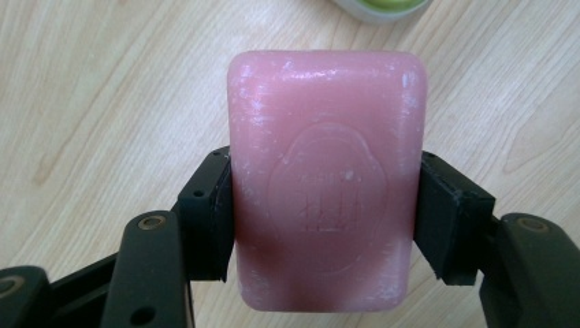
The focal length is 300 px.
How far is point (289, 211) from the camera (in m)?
0.075
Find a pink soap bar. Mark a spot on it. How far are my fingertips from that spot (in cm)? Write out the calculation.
Where the fingertips would meet: pixel (316, 169), depth ≈ 11.2 cm
Pink soap bar: pixel (327, 105), depth ≈ 6.9 cm
Forward = object depth - fingertip depth = 6.9 - 11.2 = -4.3 cm
Right of the fingertips ≈ -0.1 cm
Down from the fingertips ≈ -1.5 cm
Total distance = √(forward² + right² + down²) = √((-4.3)² + (-0.1)² + (-1.5)²) = 4.6 cm
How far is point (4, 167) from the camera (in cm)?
17.3
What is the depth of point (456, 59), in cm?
15.6
